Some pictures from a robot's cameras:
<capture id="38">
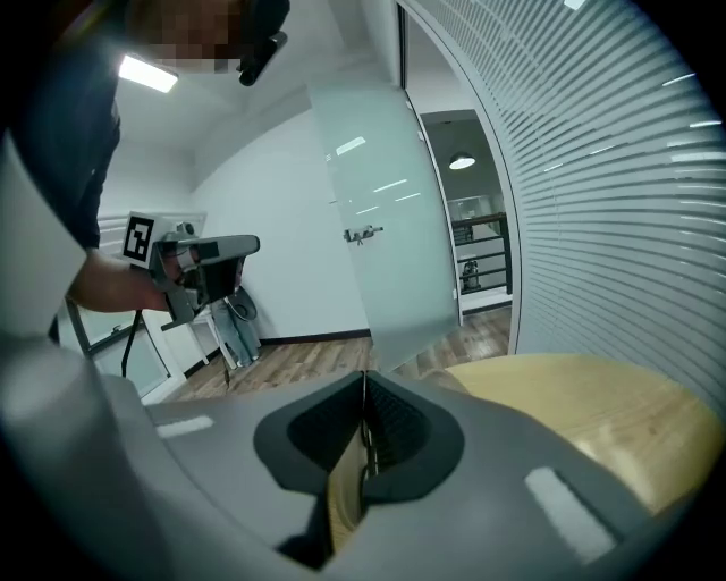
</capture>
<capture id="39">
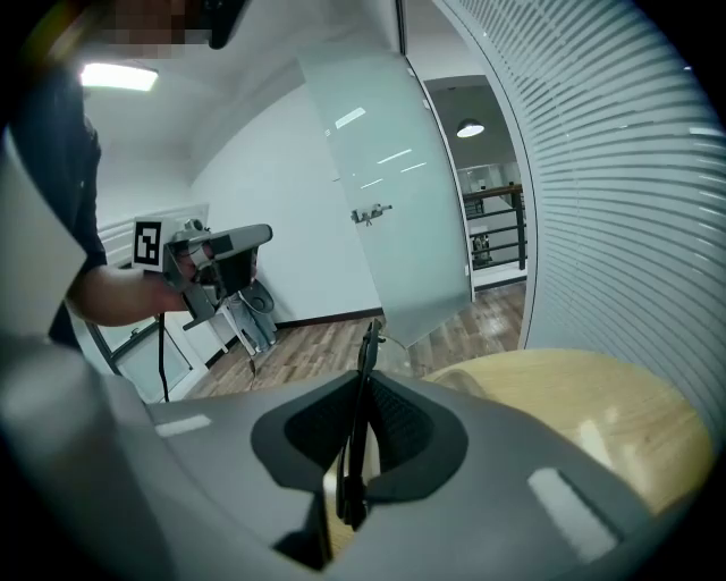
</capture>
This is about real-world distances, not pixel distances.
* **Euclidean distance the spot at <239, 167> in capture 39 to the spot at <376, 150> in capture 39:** 5.8 feet
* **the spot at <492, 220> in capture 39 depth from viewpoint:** 4.8 feet
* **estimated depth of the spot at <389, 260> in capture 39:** 3.5 feet
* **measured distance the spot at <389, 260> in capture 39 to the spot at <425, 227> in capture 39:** 1.2 feet
